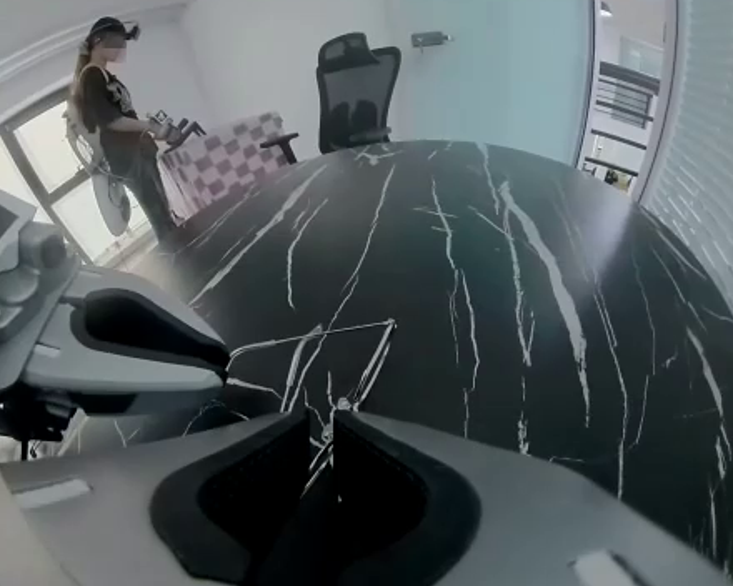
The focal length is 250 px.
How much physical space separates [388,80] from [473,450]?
4.984 ft

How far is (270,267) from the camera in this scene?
0.26 metres

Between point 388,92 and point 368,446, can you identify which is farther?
point 388,92

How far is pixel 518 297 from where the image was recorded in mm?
197

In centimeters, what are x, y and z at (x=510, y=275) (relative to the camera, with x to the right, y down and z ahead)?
(13.0, -1.5, 21.5)

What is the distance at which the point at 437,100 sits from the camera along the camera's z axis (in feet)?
4.23

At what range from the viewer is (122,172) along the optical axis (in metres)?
0.92

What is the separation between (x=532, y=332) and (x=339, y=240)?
0.679 ft

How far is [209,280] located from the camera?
0.26 m

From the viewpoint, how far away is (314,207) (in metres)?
0.35

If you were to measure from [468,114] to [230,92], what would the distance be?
7.248ft

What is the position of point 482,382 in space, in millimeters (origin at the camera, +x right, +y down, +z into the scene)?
(76, 57, 155)

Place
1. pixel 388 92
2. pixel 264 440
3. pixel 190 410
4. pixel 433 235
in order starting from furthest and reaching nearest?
pixel 388 92 > pixel 433 235 > pixel 190 410 > pixel 264 440

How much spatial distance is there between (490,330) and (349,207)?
0.24 metres

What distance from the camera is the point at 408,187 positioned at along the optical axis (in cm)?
35.1

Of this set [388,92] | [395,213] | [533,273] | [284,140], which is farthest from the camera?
[284,140]

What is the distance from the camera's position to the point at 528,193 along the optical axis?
30.9 cm

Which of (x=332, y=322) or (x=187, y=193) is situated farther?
(x=187, y=193)

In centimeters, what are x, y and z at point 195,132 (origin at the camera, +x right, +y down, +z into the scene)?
(-103.1, -102.0, 116.8)

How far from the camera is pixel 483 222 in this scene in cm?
27.2

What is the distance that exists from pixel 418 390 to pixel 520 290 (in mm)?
125

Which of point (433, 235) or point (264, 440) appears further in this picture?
point (433, 235)

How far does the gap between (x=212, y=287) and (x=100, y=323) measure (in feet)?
0.49
